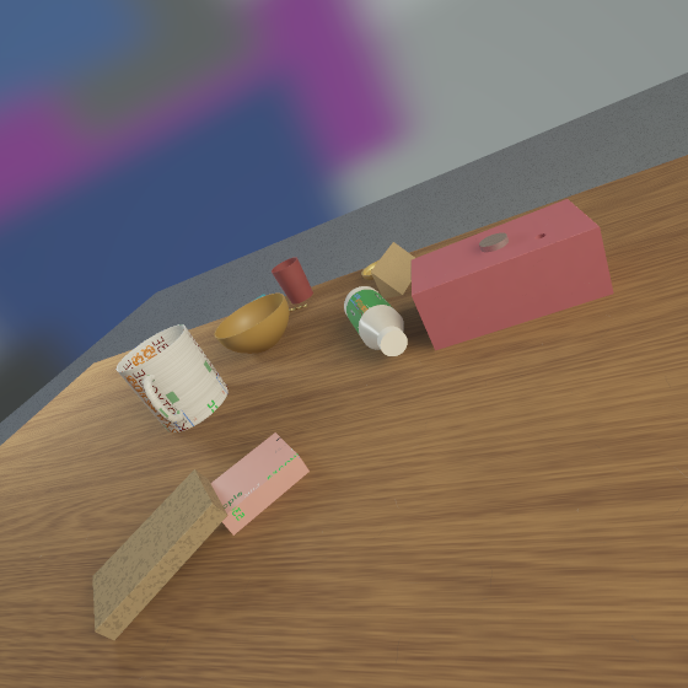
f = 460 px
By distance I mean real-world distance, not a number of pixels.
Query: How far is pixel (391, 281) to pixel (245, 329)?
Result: ~25.7 cm.
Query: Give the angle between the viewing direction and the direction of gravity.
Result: ~65 deg.
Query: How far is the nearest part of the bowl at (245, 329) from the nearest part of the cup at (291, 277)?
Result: ~6.0 cm.
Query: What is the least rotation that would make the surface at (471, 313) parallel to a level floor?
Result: ~90 deg.
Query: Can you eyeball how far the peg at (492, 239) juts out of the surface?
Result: ~0.6 cm.
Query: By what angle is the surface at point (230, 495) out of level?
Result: ~0 deg.
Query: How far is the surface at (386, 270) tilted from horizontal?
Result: ~55 deg.
